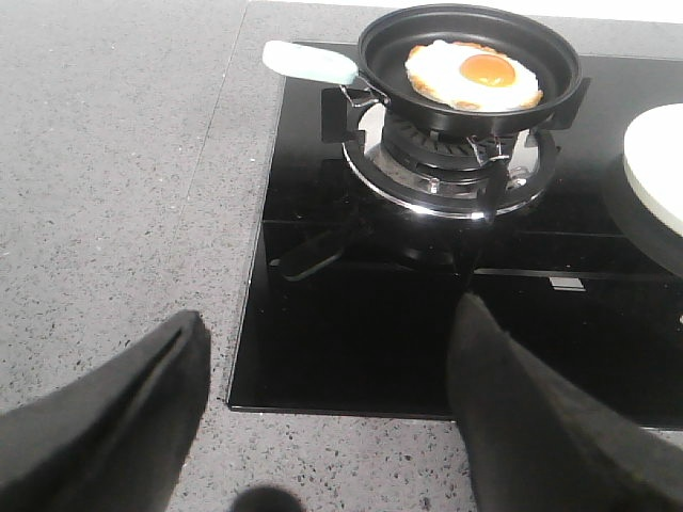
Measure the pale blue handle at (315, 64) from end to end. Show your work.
True size ≈ 6.3 cm
Edge pixels: (262, 54), (357, 73)
Apparent size = sqrt((357 - 262)^2 + (73 - 54)^2) = 97 px
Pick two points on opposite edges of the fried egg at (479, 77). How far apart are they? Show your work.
True size ≈ 9.8 cm
Edge pixels: (407, 70), (537, 83)
Apparent size = sqrt((537 - 407)^2 + (83 - 70)^2) = 131 px
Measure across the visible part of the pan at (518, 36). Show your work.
True size ≈ 21.9 cm
Edge pixels: (275, 70), (581, 70)
Apparent size = 581 - 275 = 306 px
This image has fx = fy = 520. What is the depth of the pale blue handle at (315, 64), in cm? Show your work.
Distance = focal length * true size / apparent size = 520 * 6.3 / 97 = 33.8 cm
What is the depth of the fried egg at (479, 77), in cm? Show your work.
Distance = focal length * true size / apparent size = 520 * 9.8 / 131 = 38.9 cm
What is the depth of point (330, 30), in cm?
59.8
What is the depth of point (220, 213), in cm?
39.8
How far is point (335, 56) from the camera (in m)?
0.34
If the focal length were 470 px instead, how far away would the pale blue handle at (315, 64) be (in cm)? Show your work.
Distance = focal length * true size / apparent size = 470 * 6.3 / 97 = 30.5 cm
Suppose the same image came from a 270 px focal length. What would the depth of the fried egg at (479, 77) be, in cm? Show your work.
Distance = focal length * true size / apparent size = 270 * 9.8 / 131 = 20.2 cm
